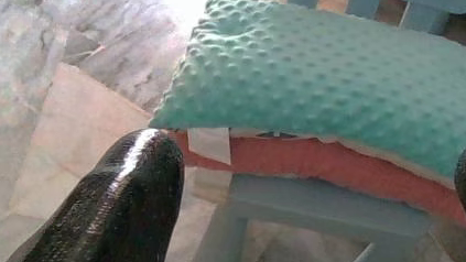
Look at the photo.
object width the small white tag at x=208, y=143 (inches)	1.9
the small white tag at x=208, y=143 → the pink cushion at x=333, y=163 length (inches)	6.3
